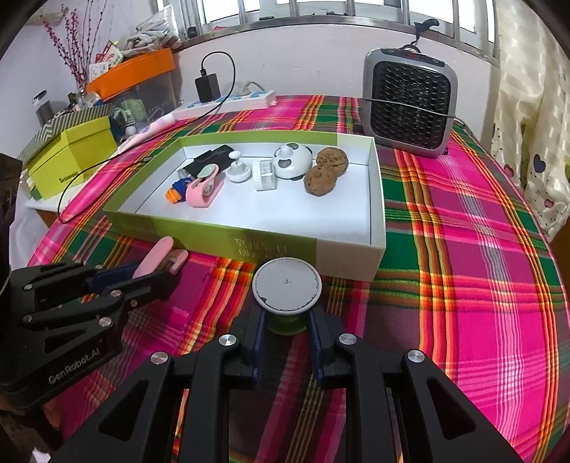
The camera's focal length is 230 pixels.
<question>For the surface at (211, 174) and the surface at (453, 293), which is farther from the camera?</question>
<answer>surface at (211, 174)</answer>
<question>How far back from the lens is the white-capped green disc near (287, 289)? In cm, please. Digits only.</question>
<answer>10.5</answer>
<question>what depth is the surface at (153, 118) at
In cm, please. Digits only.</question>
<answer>50.0</answer>
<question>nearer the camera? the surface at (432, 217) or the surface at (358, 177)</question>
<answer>surface at (432, 217)</answer>
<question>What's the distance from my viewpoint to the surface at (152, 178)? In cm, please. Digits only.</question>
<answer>22.6</answer>
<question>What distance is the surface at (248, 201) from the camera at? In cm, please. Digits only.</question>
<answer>20.0</answer>
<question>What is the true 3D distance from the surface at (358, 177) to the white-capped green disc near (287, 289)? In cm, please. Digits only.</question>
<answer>15.1</answer>
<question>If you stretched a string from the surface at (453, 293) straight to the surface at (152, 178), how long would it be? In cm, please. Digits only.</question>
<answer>31.1</answer>
